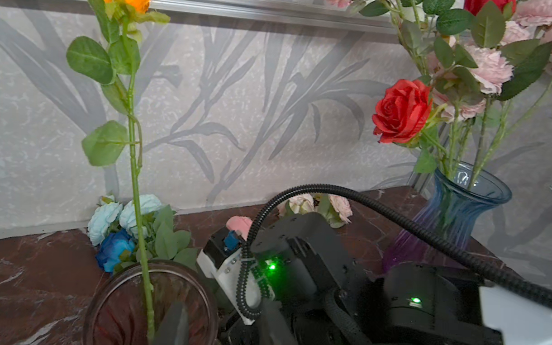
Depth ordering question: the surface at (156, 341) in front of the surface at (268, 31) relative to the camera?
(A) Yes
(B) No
A
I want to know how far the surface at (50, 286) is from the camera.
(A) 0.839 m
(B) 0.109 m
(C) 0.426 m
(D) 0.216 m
C
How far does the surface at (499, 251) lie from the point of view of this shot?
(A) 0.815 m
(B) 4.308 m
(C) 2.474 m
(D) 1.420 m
A
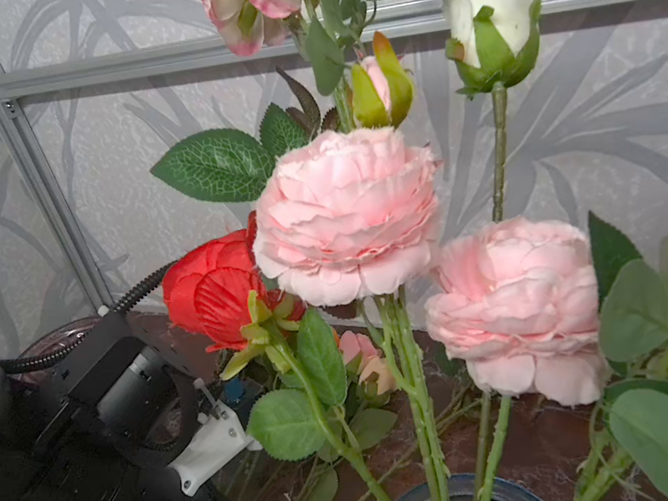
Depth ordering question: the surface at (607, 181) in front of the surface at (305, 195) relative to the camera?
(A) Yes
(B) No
B
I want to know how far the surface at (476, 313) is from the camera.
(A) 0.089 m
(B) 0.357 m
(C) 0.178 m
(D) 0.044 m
C
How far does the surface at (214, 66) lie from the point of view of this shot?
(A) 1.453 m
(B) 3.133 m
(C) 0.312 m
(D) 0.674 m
D
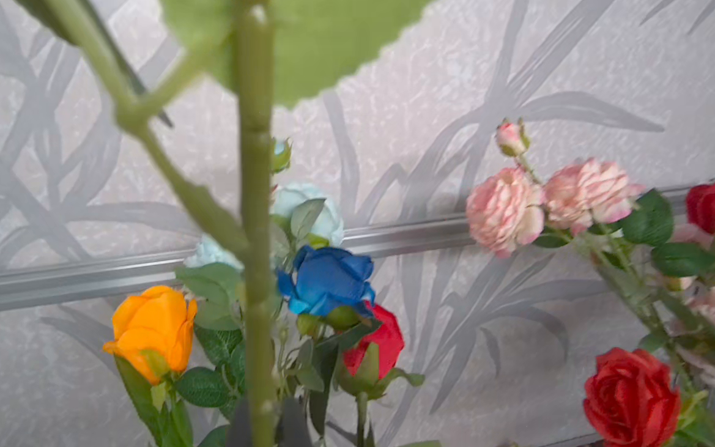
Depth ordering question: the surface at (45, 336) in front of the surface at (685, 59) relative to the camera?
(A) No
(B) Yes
B
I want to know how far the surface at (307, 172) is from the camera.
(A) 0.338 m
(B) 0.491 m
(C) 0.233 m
B
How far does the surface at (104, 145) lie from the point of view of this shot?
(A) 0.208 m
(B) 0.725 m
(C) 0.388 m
C
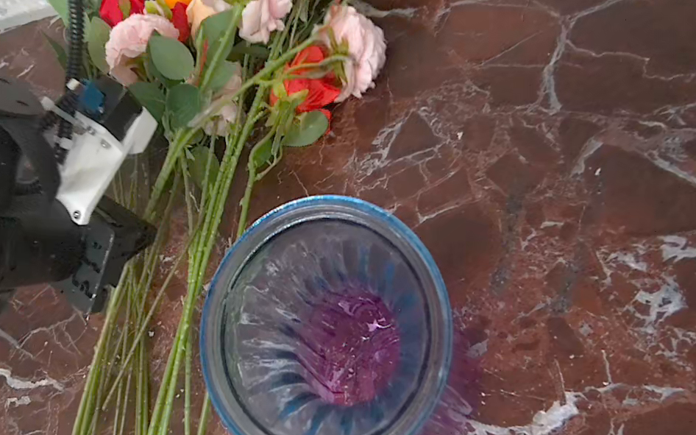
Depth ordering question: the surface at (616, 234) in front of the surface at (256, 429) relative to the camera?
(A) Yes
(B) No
B
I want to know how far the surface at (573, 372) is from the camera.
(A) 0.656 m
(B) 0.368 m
B
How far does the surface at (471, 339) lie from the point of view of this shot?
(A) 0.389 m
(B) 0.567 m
A
